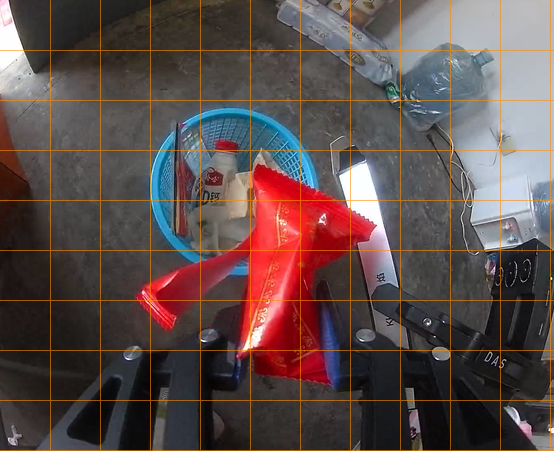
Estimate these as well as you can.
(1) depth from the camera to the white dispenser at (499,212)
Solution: about 88.0 cm
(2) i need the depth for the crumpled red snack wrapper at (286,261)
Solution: about 8.8 cm
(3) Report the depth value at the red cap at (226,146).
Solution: about 40.4 cm
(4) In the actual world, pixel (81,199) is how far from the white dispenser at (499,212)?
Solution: about 158.5 cm
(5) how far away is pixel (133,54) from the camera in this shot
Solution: about 51.2 cm
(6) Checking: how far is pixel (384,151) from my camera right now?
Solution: about 80.2 cm
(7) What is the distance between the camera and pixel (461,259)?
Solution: about 92.7 cm
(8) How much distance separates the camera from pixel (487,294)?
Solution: about 103.4 cm
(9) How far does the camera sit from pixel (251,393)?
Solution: about 50.5 cm
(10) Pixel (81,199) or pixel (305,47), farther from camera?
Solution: pixel (305,47)
